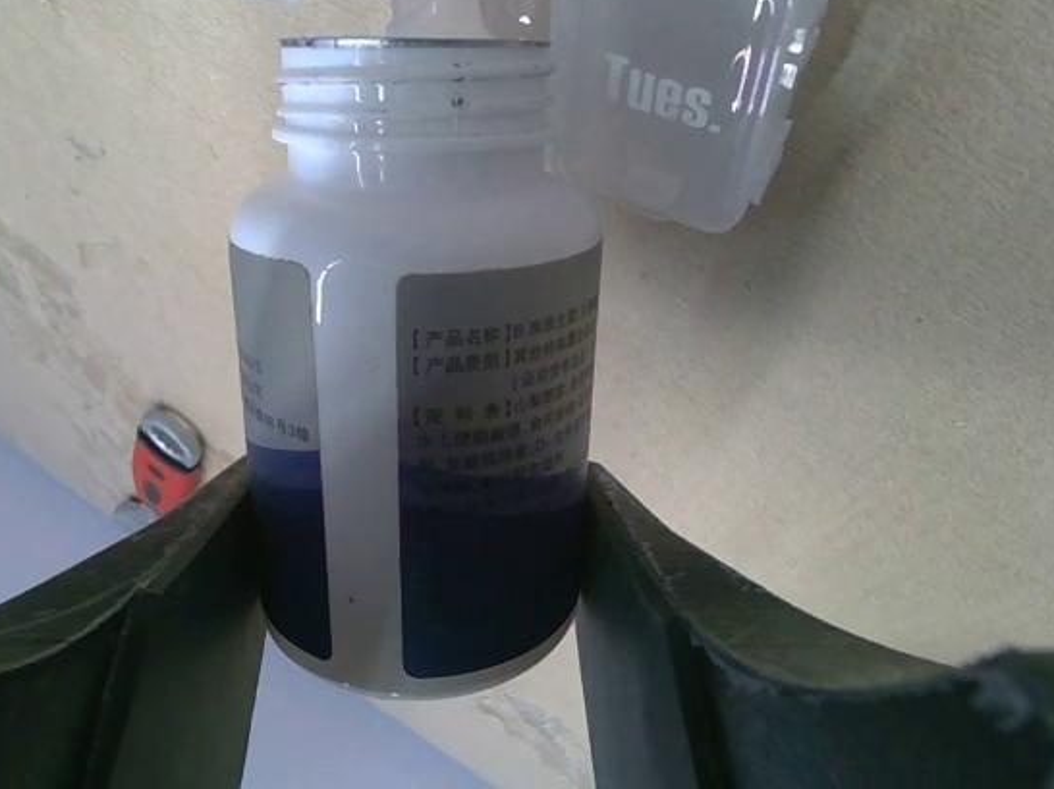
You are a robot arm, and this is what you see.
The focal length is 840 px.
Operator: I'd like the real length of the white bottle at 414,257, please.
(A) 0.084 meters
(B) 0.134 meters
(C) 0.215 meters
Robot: A
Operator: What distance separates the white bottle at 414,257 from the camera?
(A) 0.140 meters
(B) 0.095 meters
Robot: B
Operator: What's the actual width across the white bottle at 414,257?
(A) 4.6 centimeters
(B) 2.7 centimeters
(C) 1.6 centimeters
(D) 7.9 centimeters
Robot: A
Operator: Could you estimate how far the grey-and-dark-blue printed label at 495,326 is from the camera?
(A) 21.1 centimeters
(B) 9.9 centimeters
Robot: B
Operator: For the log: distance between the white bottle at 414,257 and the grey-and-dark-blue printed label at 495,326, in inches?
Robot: 0.5 inches.
